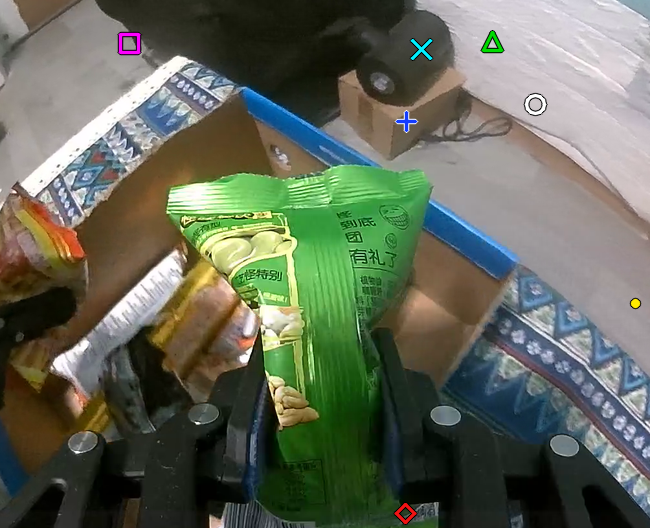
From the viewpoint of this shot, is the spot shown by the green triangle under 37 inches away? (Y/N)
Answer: Y
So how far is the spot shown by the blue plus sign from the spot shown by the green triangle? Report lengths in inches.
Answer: 10.3 inches
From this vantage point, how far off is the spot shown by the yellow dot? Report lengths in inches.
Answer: 24.2 inches
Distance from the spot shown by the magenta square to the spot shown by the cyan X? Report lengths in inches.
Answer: 44.4 inches
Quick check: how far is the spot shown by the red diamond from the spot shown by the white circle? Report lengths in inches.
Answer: 33.4 inches
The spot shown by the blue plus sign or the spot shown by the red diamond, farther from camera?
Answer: the spot shown by the blue plus sign
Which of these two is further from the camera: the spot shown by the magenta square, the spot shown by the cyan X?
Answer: the spot shown by the magenta square
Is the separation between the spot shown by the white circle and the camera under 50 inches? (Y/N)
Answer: Y
